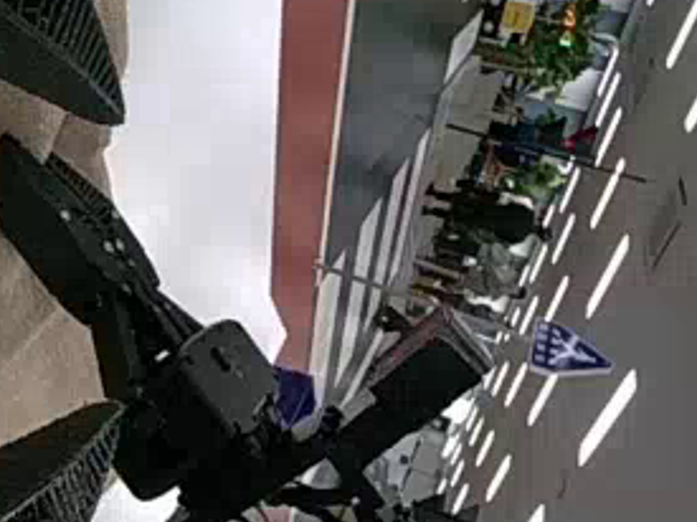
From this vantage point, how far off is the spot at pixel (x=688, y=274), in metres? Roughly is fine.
4.50 metres
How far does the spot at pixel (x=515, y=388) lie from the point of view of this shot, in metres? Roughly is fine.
8.14 metres
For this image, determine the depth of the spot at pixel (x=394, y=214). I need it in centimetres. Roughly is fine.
572 centimetres
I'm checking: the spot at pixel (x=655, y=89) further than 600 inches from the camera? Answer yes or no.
No
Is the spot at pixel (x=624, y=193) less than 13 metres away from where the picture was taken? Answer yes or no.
Yes
